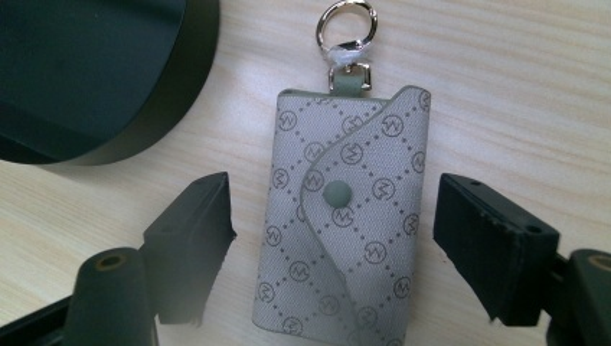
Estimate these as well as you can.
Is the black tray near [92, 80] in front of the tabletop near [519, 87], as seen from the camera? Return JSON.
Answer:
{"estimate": false}
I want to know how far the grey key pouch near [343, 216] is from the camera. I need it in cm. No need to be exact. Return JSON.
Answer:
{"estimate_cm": 12}
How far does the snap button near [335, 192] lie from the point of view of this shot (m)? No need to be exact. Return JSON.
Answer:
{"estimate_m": 0.12}
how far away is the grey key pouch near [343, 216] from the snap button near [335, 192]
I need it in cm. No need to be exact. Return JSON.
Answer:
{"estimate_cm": 1}
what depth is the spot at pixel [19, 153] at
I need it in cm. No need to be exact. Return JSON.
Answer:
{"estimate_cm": 16}
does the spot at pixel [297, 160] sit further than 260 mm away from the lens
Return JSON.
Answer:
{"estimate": false}
